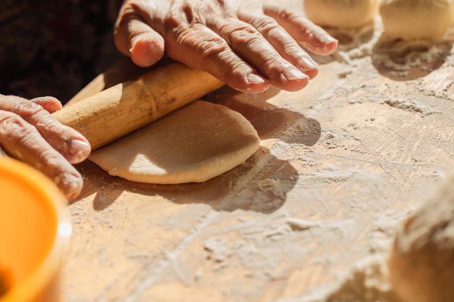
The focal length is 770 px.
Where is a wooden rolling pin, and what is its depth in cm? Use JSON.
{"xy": [136, 102], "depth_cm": 53.2}
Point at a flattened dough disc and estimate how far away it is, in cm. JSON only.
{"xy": [181, 146], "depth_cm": 52.4}
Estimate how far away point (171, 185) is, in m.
0.496
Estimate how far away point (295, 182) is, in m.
0.491
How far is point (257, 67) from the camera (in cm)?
53.7
